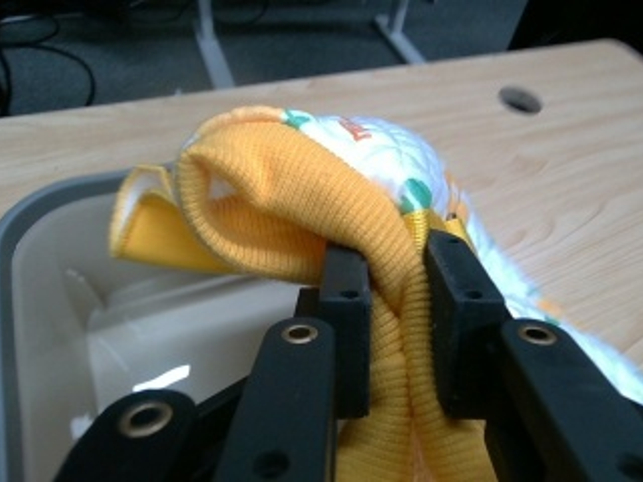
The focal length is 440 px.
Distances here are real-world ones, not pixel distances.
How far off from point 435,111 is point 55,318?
0.361 m

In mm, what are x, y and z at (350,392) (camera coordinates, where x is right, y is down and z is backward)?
(5, 28, -80)

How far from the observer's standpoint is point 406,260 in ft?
0.309

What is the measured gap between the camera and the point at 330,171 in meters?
0.094

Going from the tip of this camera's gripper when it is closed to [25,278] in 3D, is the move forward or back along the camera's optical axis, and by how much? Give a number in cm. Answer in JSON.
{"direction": "forward", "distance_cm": 8.4}

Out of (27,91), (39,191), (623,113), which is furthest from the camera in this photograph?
(27,91)

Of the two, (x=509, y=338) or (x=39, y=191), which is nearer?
(x=509, y=338)

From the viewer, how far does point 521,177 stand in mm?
383

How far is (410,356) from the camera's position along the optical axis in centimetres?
9.0

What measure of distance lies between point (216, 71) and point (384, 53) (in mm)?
677

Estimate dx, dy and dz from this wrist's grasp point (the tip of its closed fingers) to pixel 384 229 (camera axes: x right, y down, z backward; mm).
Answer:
(-3, -10, 20)

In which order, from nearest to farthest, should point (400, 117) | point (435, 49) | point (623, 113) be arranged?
point (400, 117) < point (623, 113) < point (435, 49)

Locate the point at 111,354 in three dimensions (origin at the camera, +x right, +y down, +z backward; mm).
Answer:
(-116, 63, -249)

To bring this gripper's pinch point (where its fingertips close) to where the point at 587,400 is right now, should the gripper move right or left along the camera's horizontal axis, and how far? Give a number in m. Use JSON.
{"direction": "right", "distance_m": 0.017}

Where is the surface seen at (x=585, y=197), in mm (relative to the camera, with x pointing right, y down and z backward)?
(238, -39, -376)

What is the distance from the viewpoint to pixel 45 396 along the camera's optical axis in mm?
180

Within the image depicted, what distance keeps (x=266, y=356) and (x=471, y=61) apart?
51.9cm

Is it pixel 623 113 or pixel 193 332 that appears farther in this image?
pixel 623 113

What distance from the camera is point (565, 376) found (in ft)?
0.191

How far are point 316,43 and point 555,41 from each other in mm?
849

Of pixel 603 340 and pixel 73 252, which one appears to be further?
pixel 603 340

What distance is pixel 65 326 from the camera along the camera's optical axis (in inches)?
9.05

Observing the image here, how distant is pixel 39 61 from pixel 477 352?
67.50 inches

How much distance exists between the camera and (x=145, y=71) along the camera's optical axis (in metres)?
1.446

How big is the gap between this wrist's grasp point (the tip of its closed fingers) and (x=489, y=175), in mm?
306

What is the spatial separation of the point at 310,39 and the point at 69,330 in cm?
167.9

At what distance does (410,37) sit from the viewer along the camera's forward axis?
1.811 metres
